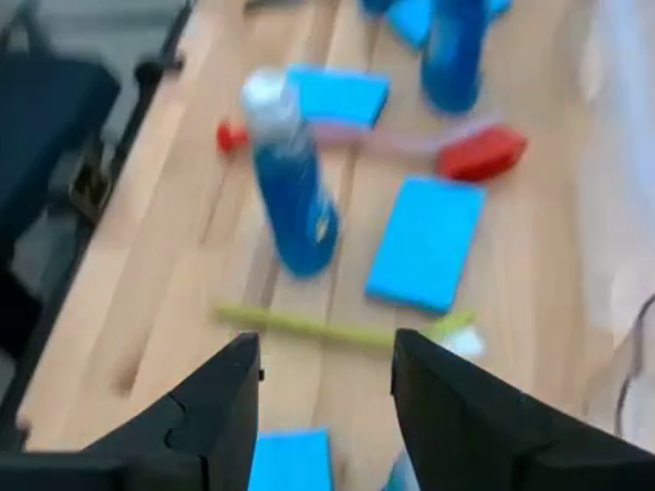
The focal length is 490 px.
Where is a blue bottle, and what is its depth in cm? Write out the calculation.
Position in the image: (459, 17)
Edges: (426, 45), (481, 52)
Size in the image = √((481 − 426)² + (52 − 45)²) = 55 px
Physical size ≈ 4.6 cm
Distance = focal length × physical size ÷ size in the image = 490 × 4.6 ÷ 55 = 41.0 cm
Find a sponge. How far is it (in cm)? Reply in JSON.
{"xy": [409, 16], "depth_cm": 50.1}
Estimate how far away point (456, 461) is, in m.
0.075
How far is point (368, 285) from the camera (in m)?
0.365
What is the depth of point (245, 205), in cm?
44.6
